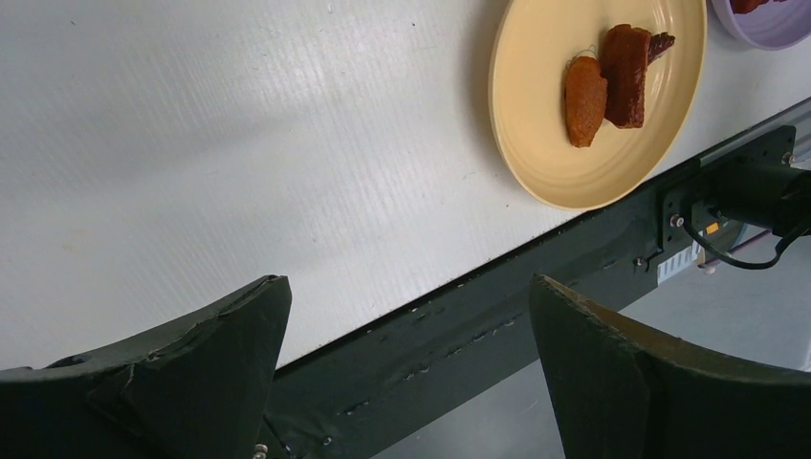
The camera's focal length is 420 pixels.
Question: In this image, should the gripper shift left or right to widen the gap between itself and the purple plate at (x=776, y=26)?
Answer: Left

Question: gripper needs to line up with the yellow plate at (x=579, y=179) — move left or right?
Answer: Right

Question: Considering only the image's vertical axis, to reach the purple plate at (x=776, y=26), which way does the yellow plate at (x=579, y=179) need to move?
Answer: Up

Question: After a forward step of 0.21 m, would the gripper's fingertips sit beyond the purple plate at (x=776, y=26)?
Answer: No

